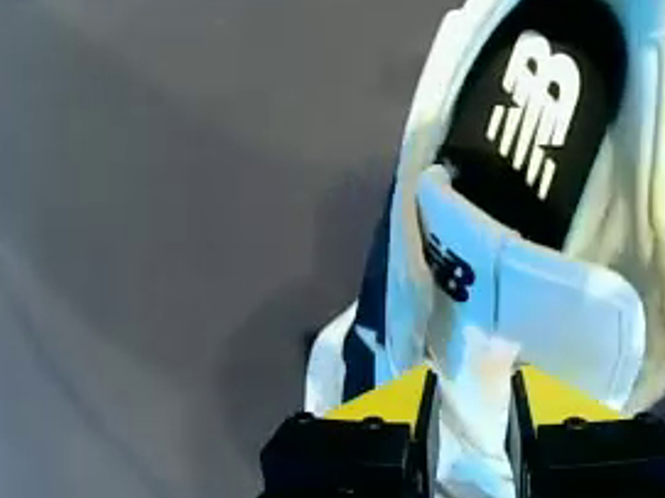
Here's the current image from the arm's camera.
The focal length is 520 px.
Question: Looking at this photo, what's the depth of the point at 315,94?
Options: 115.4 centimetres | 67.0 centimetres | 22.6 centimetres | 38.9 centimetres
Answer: 22.6 centimetres

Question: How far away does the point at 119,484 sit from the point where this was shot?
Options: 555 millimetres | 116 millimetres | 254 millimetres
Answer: 254 millimetres

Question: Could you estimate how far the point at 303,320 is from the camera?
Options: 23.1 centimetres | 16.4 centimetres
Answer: 23.1 centimetres

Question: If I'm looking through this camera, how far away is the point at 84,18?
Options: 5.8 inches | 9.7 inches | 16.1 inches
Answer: 9.7 inches

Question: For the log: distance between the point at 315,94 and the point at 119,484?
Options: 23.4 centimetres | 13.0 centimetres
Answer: 23.4 centimetres

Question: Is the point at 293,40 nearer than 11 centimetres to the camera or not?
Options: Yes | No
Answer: No

